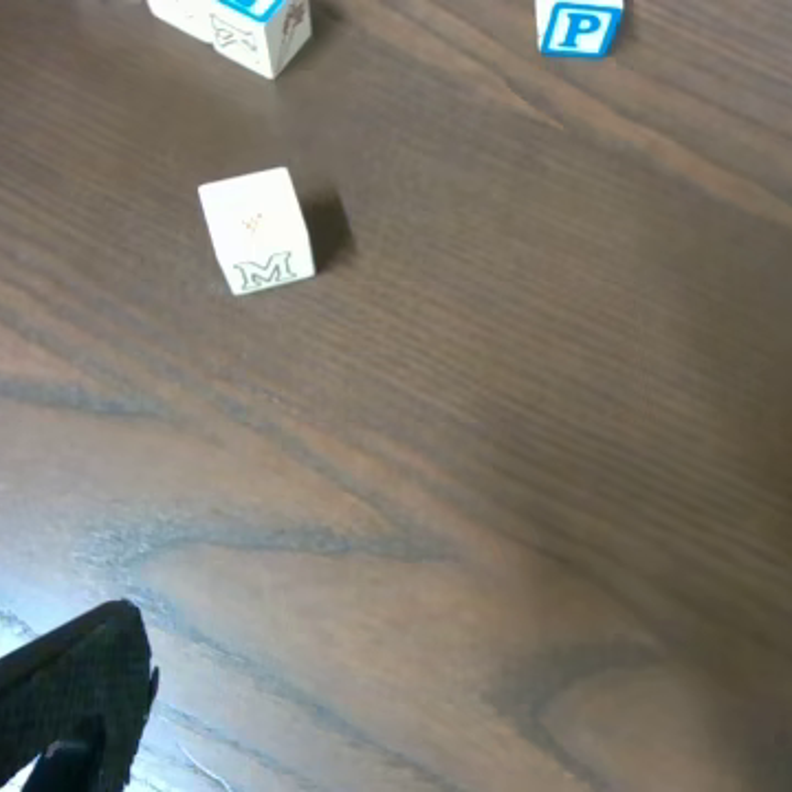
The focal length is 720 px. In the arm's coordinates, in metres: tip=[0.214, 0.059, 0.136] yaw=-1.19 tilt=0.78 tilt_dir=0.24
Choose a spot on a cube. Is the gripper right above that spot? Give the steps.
Cube: at (276, 34)
Where the gripper would land: (425, 647)
Offset right in the image ≈ -0.067 m
Offset up in the image ≈ 0.220 m
Image right, in the arm's axes = (cos(yaw), sin(yaw)) = (cos(-1.19), sin(-1.19)) = (0.372, -0.928)
Image up, in the arm's axes = (-sin(yaw), cos(yaw)) = (0.928, 0.372)
Move = offset right · image right + offset up · image up = -0.067 · (0.372, -0.928) + 0.220 · (0.928, 0.372) = (0.179, 0.144) m
New position = tip + move = (0.214, 0.059) + (0.179, 0.144) = (0.393, 0.203) m
Distance to move = √(0.179² + 0.144²) = 0.230 m
Lined up (within 0.02 m)? 0.230 ≥ 0.02, so no
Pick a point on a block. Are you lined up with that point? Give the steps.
Block: at (251, 205)
Where the gripper would land: (425, 647)
Offset right in the image ≈ -0.066 m
Offset up in the image ≈ 0.139 m
Image right, in the arm's axes = (cos(yaw), sin(yaw)) = (cos(-1.19), sin(-1.19)) = (0.372, -0.928)
Image up, in the arm's axes = (-sin(yaw), cos(yaw)) = (0.928, 0.372)
Move = offset right · image right + offset up · image up = -0.066 · (0.372, -0.928) + 0.139 · (0.928, 0.372) = (0.104, 0.113) m
New position = tip + move = (0.214, 0.059) + (0.104, 0.113) = (0.318, 0.172) m
Distance to move = √(0.104² + 0.113²) = 0.154 m
Lined up (within 0.02 m)? 0.154 ≥ 0.02, so no
